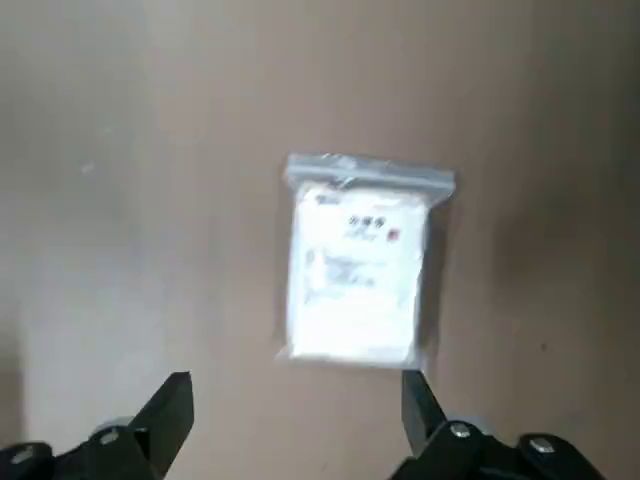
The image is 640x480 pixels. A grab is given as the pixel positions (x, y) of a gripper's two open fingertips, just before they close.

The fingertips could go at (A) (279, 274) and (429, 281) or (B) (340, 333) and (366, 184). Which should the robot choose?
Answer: A

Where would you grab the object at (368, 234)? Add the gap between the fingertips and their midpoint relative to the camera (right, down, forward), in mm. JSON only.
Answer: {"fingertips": [[277, 259], [431, 261]], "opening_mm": 90, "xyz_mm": [19, 11, 228]}

